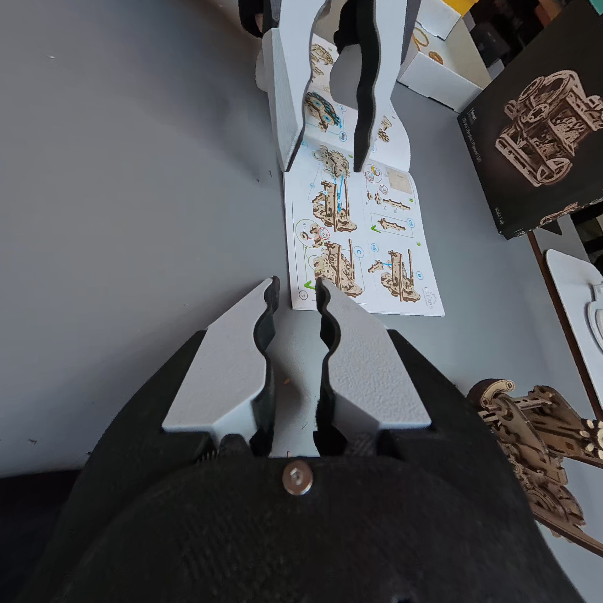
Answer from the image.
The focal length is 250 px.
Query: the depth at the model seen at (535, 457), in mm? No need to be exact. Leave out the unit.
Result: 129
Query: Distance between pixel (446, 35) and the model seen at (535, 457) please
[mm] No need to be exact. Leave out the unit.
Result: 616
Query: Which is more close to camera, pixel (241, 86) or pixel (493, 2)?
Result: pixel (241, 86)
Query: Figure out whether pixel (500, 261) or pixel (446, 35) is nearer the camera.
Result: pixel (500, 261)
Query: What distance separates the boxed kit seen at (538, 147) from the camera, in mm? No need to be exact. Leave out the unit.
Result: 271
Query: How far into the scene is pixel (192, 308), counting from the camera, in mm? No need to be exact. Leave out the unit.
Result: 134
